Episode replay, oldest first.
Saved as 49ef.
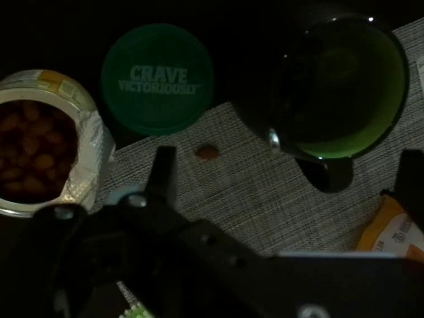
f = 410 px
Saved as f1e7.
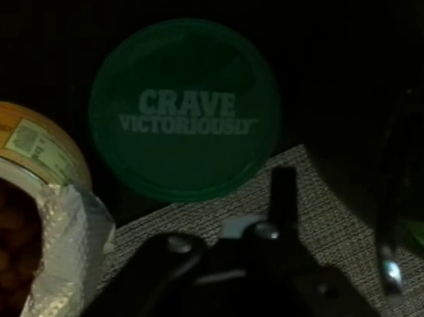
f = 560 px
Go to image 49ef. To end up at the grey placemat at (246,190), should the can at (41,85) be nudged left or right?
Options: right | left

right

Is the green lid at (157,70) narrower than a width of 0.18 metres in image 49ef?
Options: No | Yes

Yes

